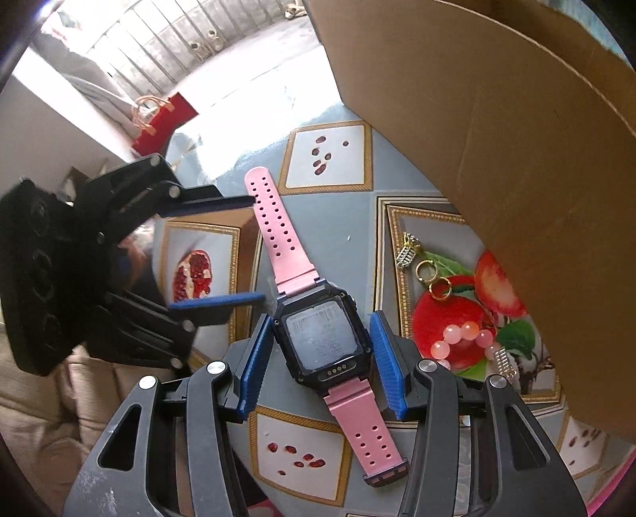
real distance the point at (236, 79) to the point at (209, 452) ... 1649 mm.
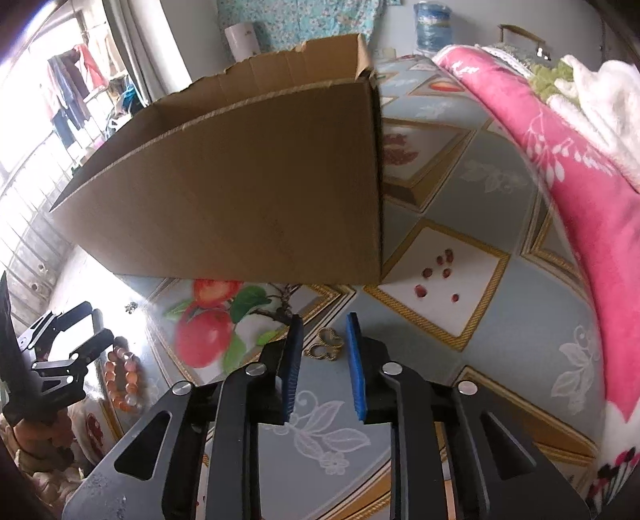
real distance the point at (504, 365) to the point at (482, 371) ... 14 mm.
